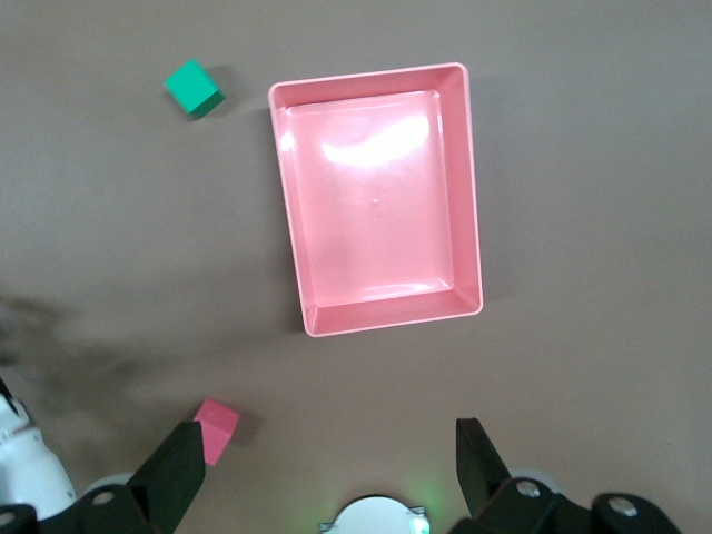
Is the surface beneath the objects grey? Yes, it is grey.
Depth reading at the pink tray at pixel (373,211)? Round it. 64 cm.
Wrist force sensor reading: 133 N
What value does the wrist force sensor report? 133 N
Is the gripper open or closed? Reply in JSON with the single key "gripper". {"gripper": "open"}
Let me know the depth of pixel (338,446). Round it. 72 cm.
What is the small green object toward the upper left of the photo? It is a small green block.
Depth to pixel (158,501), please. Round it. 12 cm.
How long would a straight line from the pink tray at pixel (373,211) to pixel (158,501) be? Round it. 55 cm.
